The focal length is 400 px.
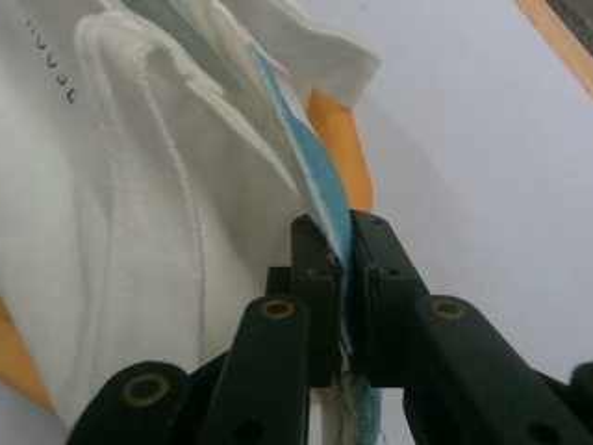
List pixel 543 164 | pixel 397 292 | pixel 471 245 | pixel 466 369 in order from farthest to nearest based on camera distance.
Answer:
pixel 543 164
pixel 471 245
pixel 397 292
pixel 466 369

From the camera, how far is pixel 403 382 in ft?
0.253

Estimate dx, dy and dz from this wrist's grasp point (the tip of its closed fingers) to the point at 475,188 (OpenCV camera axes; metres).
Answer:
(0.109, -0.029, 0.154)

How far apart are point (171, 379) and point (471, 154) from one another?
267 mm

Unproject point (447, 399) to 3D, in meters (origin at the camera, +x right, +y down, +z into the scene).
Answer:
(0.021, 0.025, 0.056)

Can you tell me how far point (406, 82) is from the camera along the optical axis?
11.39 inches

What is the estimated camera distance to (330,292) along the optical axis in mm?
79

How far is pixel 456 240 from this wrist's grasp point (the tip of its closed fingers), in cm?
16.6

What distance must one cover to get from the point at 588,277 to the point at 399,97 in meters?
0.172

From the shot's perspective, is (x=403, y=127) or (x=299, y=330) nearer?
(x=299, y=330)

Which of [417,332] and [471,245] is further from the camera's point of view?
[471,245]

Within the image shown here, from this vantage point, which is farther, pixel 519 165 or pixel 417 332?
pixel 519 165

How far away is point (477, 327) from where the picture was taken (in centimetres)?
6.5

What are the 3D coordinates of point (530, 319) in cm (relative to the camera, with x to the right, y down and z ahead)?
(14.2, 5.9, 24.0)

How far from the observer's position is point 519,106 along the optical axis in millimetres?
297

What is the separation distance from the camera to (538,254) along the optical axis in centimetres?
25.6

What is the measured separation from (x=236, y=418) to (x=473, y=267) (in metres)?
0.229

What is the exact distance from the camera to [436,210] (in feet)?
0.843

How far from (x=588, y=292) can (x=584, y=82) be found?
7.61 inches

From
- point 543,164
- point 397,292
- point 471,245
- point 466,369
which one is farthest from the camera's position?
point 543,164

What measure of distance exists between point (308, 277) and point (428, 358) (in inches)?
1.05

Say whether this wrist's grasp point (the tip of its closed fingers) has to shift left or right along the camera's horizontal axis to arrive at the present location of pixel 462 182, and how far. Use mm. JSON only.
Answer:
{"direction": "right", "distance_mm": 100}

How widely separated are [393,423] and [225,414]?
18.7cm

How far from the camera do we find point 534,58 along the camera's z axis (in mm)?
316

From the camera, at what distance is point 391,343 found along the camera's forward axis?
7.7cm

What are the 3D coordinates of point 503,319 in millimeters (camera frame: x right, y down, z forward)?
(123, 58, 237)

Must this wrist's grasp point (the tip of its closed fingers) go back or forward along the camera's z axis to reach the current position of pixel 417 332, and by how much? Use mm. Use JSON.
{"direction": "back", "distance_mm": 44}
